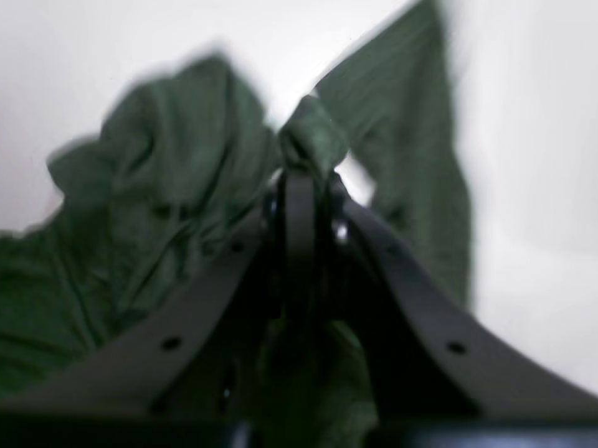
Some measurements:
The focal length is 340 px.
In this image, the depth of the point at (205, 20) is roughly 21.9 cm.
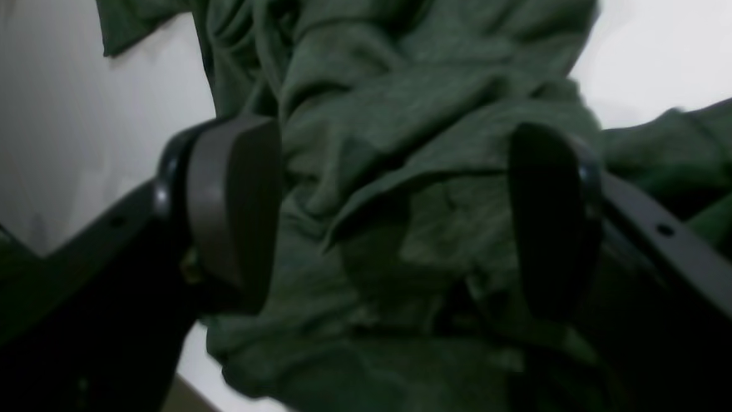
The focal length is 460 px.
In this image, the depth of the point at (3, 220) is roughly 55.6 cm.
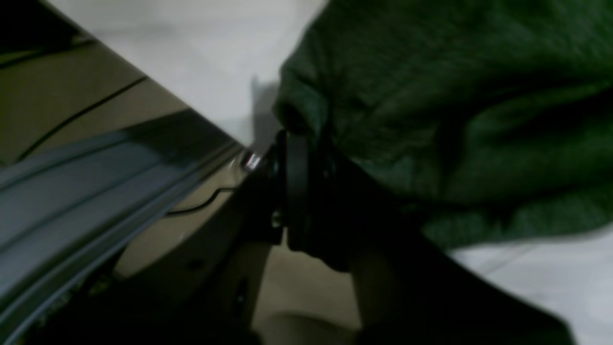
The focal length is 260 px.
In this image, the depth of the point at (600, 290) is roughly 14.3 cm.
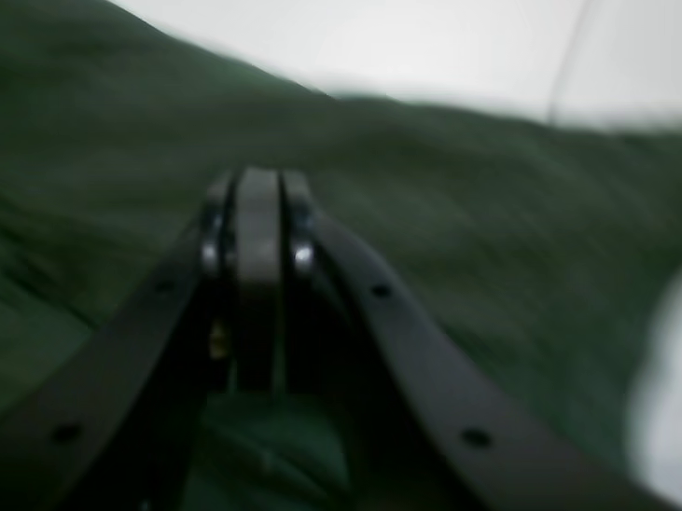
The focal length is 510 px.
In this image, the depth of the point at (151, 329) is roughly 7.1 cm.
